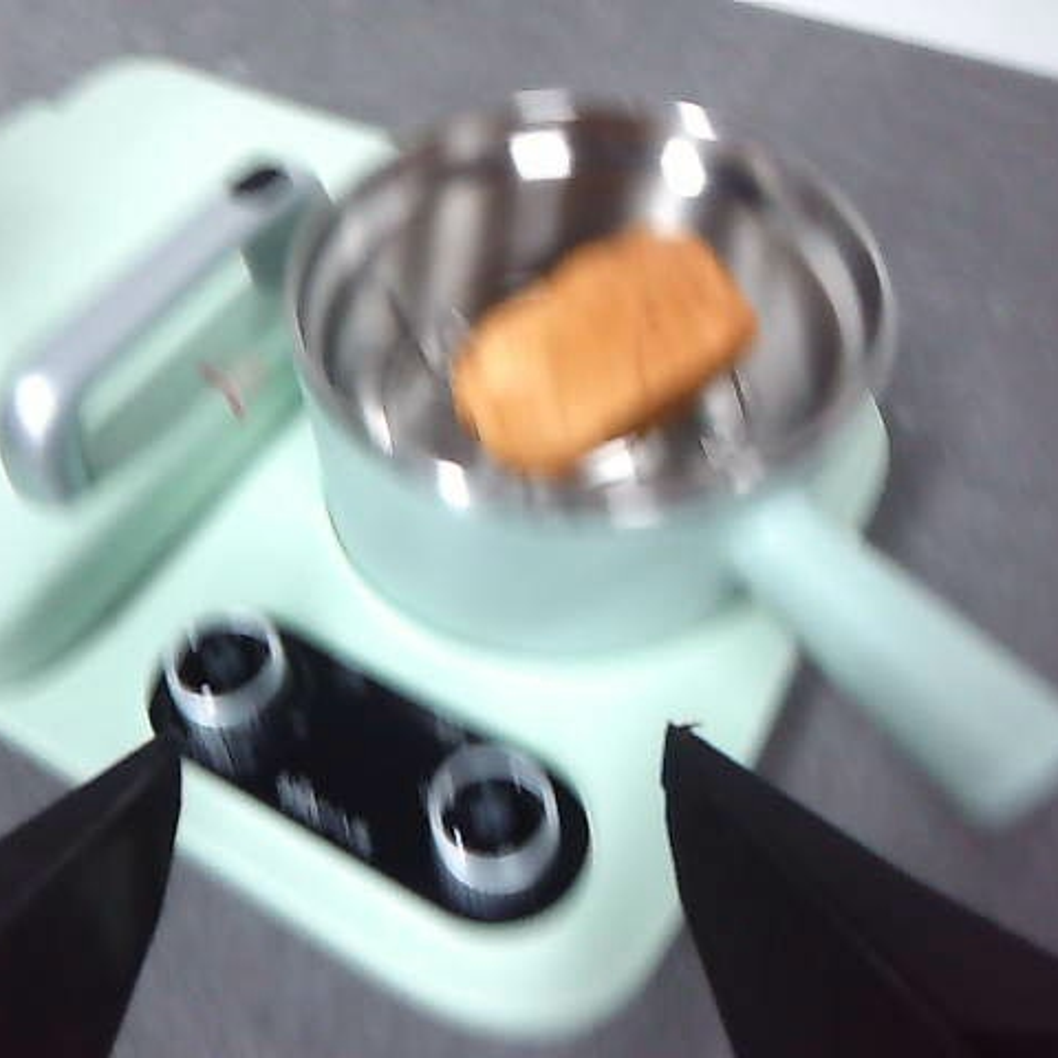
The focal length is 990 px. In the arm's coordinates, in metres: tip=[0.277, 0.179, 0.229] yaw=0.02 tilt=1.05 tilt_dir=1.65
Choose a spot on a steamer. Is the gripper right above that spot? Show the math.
Steamer: pixel (574, 552)
Spot straight below the gripper: below the image
Error right in the image ≈ 0.030 m
Error up in the image ≈ 0.091 m
Image right, in the arm's axes = (cos(yaw), sin(yaw)) = (cos(0.02), sin(0.02)) = (1.000, 0.020)
Image up, in the arm's axes = (-sin(yaw), cos(yaw)) = (-0.020, 1.000)
Move = error right · image right + error up · image up = 0.030 · (1.000, 0.020) + 0.091 · (-0.020, 1.000) = (0.028, 0.092) m
Goal = tip + move = (0.277, 0.179) + (0.028, 0.092) = (0.305, 0.271) m
Length of the move = √(0.028² + 0.092²) = 0.096 m
Lined up (within 0.02 m)? 0.096 ≥ 0.02, so no
